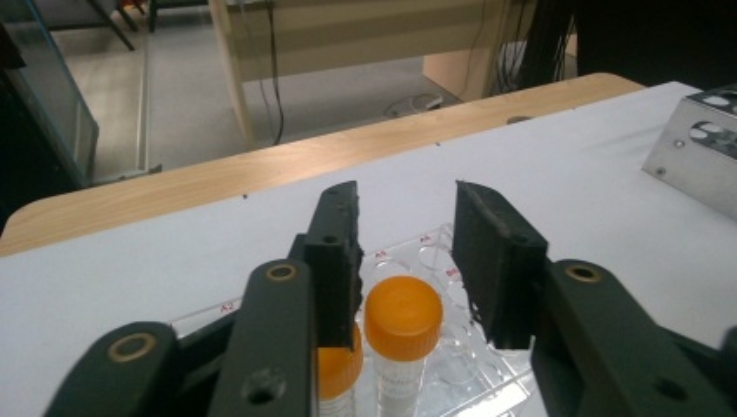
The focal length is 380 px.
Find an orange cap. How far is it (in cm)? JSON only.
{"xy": [402, 301], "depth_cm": 8.7}
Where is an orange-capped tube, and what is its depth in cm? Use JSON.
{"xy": [402, 324], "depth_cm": 9.0}
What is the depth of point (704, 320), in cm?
23.5
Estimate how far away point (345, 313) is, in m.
0.078
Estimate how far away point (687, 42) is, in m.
1.009
